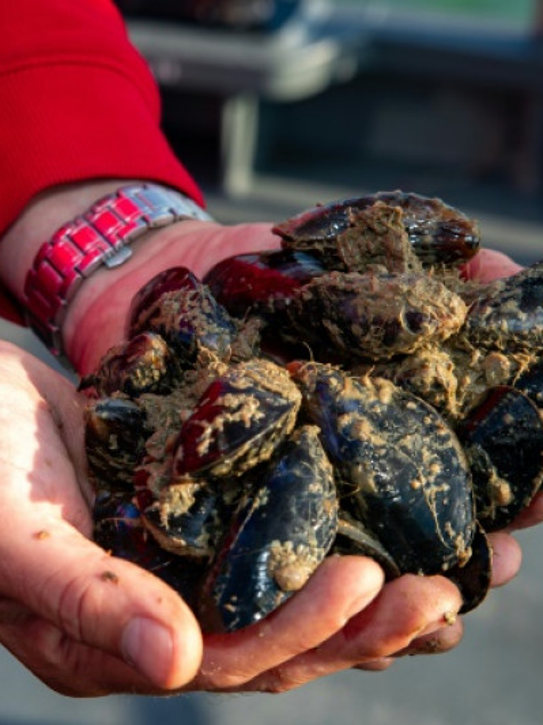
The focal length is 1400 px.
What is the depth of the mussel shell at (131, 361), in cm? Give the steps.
Edges: (82, 393), (167, 343)
Physical size: about 2.8 cm
Size in the image = sqrt((167 - 82)^2 + (393 - 343)^2) = 99 px
Distance from the camera = focal length * physical size / size in the image = 1400 * 2.8 / 99 = 39.6 cm
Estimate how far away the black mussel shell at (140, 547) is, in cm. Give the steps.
Edges: (94, 504), (199, 595)
Physical size: about 3.6 cm
Size in the image = sqrt((199 - 94)^2 + (595 - 504)^2) = 139 px
Distance from the camera = focal length * physical size / size in the image = 1400 * 3.6 / 139 = 36.3 cm
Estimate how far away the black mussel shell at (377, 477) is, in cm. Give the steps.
Edges: (327, 364), (420, 574)
Physical size: about 6.2 cm
Size in the image = sqrt((420 - 327)^2 + (574 - 364)^2) = 230 px
Distance from the camera = focal length * physical size / size in the image = 1400 * 6.2 / 230 = 37.7 cm
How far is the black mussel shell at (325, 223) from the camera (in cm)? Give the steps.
Edges: (273, 229), (480, 235)
Physical size: about 6.5 cm
Size in the image = sqrt((480 - 273)^2 + (235 - 229)^2) = 207 px
Distance from the camera = focal length * physical size / size in the image = 1400 * 6.5 / 207 = 44.0 cm
